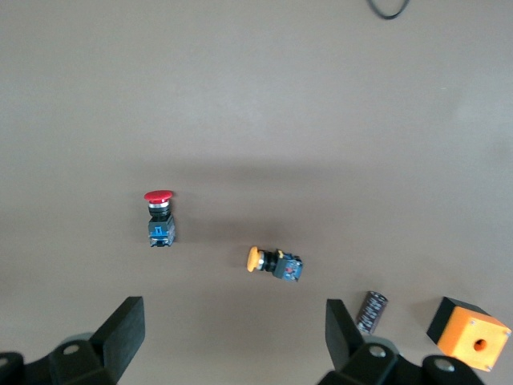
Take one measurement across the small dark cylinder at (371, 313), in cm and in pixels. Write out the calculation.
Actual size ≈ 3.2 cm
Edges: (361, 308), (380, 317)
Apparent size = sqrt((380 - 361)^2 + (317 - 308)^2) = 21 px
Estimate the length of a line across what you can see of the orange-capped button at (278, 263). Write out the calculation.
Actual size ≈ 8.5 cm
Edges: (247, 256), (301, 269)
Apparent size = sqrt((301 - 247)^2 + (269 - 256)^2) = 56 px
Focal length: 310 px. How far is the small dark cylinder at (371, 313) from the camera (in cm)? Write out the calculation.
Distance from the camera = focal length * actual size / apparent size = 310 * 3.2 / 21 = 47.2 cm
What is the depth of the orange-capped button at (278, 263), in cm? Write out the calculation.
Distance from the camera = focal length * actual size / apparent size = 310 * 8.5 / 56 = 47.1 cm
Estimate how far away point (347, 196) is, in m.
0.483
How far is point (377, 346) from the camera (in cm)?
10.7
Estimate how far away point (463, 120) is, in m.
0.469
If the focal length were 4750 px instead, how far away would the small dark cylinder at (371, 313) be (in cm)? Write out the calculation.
Distance from the camera = focal length * actual size / apparent size = 4750 * 3.2 / 21 = 723.8 cm
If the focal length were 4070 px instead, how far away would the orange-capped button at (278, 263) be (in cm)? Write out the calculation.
Distance from the camera = focal length * actual size / apparent size = 4070 * 8.5 / 56 = 617.8 cm
